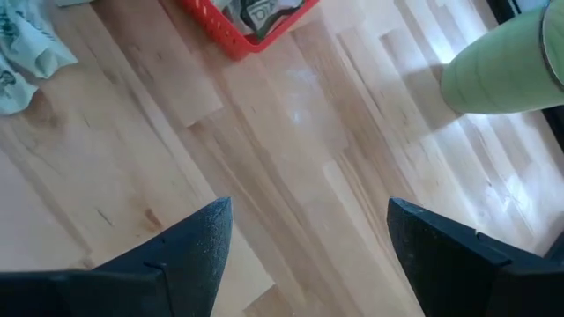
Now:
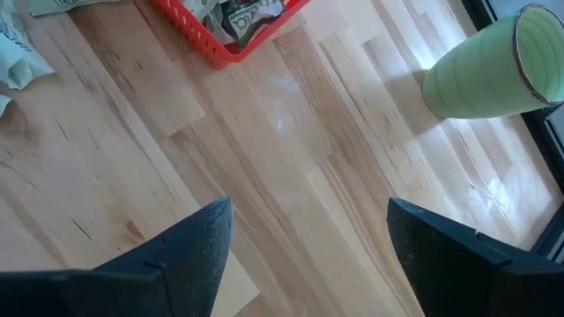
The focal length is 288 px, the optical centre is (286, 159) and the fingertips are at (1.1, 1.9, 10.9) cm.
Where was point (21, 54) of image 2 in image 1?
[47, 44]
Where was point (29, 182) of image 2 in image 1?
[55, 170]
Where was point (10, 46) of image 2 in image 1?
[36, 36]
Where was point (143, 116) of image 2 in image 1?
[162, 107]
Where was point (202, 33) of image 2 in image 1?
[222, 23]
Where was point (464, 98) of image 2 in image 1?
[485, 93]
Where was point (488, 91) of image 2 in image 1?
[511, 86]
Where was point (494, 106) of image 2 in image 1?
[516, 101]
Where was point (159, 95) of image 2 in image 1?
[177, 86]
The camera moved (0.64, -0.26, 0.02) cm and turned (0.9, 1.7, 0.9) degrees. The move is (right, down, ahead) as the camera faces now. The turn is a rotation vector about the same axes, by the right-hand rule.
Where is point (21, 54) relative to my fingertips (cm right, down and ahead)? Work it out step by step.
Same point in image 1: (47, 44)
Lens distortion: small
Without the rotation = (47, 44) rotated by (-0.9, -1.7, -0.9) degrees = (32, 50)
Shift in x = 32 − 21 = 11 px
Pixels from centre = 32 − 286 = -254 px
Depth = (focal length × move right − pixels from centre × move ahead) / shift = (288 × 0.64 − (-254) × 0.02) / 11 = (184.32 − (-5.08)) / 11 = 189.4 / 11 = 17.2 cm
Right of the camera ≈ -16.1 cm
Down from the camera ≈ -6.4 cm
Offset = (right, down, depth) − fingertips = (-16.1, -6.4, 17.2) − (1.1, 1.9, 10.9) = (-17.2, -8.3, 6.3) cm
Between the fingers? no
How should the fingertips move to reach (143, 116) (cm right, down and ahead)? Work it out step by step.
Same point in image 1: (162, 107)
Lens distortion: small
Without the rotation = (162, 107) rotated by (-0.9, -1.7, -0.9) degrees = (151, 113)
Shift in x = 151 − 143 = 8 px, too small to triangulate
Depth ≈ 21.5 cm
Right of the camera = (x − centre x) × depth / focal length = (143 − 286) × 21.5 / 288 = -10.7 cm
Down from the camera = (y − centre y) × depth / focal length = (116 − 159) × 21.5 / 288 = -3.2 cm
Offset = (right, down, depth) − fingertips = (-10.7, -3.2, 21.5) − (1.1, 1.9, 10.9) = (-11.8, -5.1, 10.6) cm
Between the fingers? no
